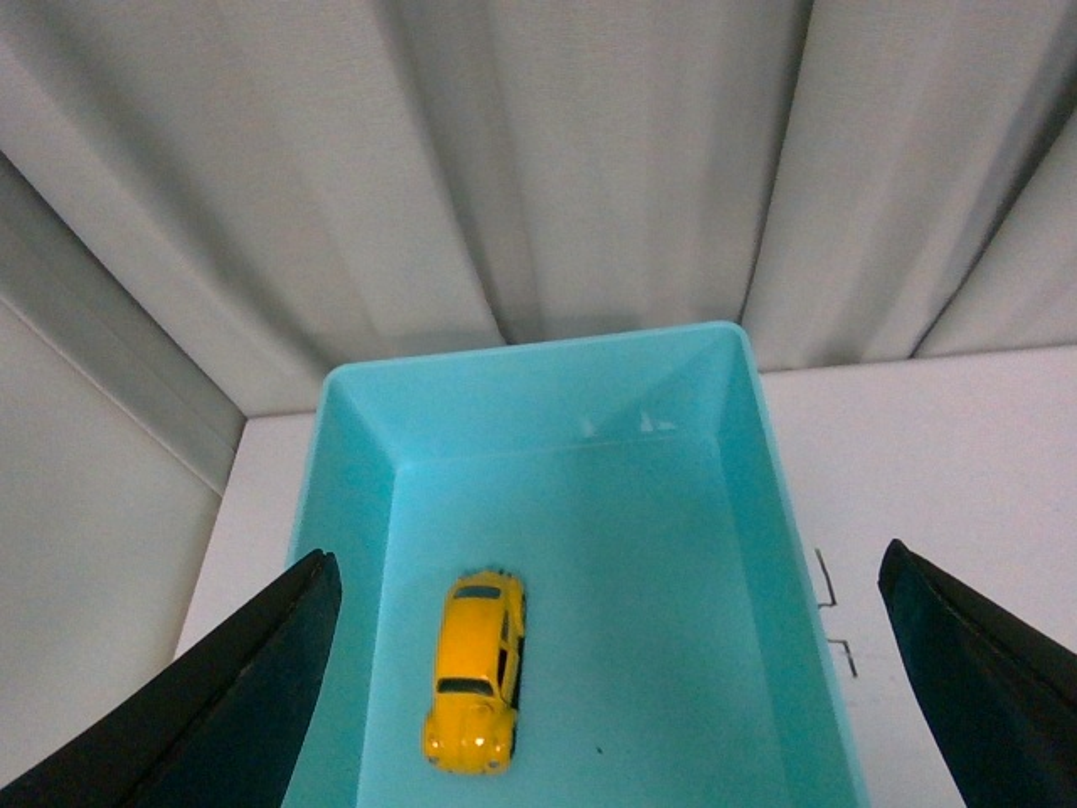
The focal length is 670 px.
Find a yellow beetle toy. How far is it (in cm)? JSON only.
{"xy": [475, 672], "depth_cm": 33.4}
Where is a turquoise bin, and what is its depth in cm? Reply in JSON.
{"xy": [756, 438], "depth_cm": 34.4}
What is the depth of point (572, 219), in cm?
34.2
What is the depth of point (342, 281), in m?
0.377
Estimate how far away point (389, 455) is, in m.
0.439
